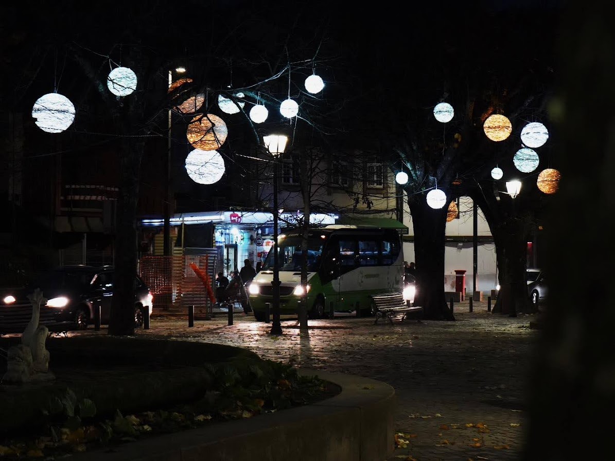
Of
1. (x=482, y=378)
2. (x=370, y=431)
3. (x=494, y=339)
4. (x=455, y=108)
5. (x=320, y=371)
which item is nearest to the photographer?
(x=370, y=431)

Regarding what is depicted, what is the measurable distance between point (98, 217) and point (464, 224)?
24.4m

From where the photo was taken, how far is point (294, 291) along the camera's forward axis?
3152 cm

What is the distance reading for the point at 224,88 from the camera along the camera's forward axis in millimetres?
20875

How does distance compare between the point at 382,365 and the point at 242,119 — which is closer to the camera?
the point at 382,365

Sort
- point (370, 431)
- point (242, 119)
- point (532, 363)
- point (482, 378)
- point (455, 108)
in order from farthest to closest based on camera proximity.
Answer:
point (242, 119), point (455, 108), point (482, 378), point (370, 431), point (532, 363)

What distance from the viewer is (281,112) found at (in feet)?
61.7

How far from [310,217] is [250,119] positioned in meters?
16.9

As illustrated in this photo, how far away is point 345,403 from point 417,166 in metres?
21.7

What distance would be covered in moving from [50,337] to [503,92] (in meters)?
19.6

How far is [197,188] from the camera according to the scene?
158 feet

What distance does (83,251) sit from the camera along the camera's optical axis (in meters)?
37.9

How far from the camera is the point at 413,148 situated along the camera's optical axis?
28.5m

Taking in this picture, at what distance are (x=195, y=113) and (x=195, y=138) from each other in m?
0.60

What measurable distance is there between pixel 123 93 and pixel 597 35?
15.7m

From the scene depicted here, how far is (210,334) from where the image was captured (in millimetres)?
22906

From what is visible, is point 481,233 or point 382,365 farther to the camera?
point 481,233

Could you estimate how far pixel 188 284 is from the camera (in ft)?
99.6

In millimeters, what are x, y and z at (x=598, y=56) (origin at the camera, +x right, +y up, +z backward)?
(488, 291, -1580)

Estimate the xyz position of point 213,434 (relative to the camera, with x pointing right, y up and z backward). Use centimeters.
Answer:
(-58, -126, -584)

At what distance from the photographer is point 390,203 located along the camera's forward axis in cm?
5350

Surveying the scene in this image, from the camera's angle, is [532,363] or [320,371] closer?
[532,363]

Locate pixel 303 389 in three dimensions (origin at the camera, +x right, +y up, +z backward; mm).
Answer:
(-36, -1384, -8227)
